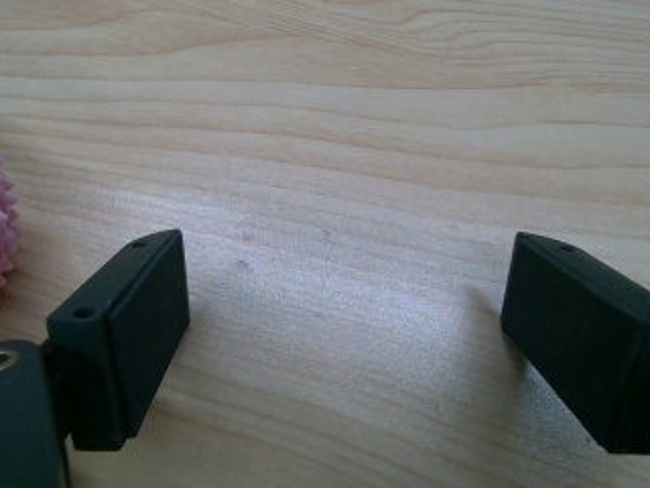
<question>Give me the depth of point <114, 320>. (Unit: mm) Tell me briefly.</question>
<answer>In this image, the depth of point <114, 320> is roughly 60mm.</answer>
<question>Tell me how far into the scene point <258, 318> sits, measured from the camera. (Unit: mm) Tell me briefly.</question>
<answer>From the viewpoint of this photo, point <258, 318> is 102mm away.</answer>
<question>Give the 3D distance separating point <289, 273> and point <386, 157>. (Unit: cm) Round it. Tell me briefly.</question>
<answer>A string stretched from point <289, 273> to point <386, 157> would measure 4cm.</answer>
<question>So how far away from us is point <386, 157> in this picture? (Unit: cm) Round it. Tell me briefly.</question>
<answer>The camera sees point <386, 157> at a depth of 12cm.</answer>
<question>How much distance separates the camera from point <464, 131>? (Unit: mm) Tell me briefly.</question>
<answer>The range from the camera to point <464, 131> is 130mm.</answer>
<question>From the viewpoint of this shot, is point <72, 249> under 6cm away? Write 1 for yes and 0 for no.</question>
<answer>0</answer>
